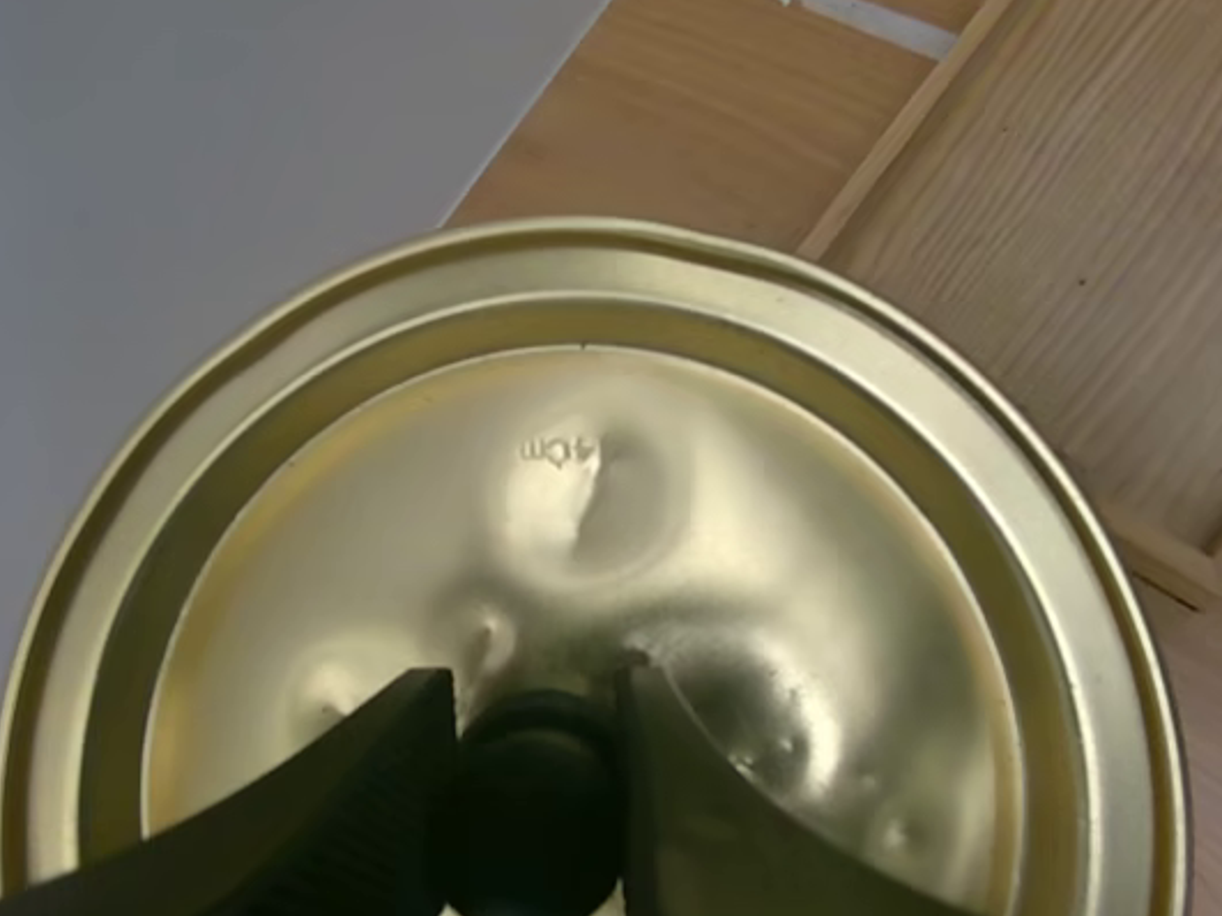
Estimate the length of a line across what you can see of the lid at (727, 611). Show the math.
Physical size ≈ 15.9 cm
Edge pixels: (76, 524), (1157, 669)
Size in the image = sqrt((1157 - 76)^2 + (669 - 524)^2) = 1091 px
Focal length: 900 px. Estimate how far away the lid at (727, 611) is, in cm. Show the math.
Distance from the camera = focal length * physical size / size in the image = 900 * 15.9 / 1091 = 13.1 cm
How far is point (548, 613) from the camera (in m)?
0.14
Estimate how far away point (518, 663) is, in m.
0.14
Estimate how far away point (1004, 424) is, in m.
0.13
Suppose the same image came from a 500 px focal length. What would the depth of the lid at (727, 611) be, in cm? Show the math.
Distance from the camera = focal length * physical size / size in the image = 500 * 15.9 / 1091 = 7.3 cm
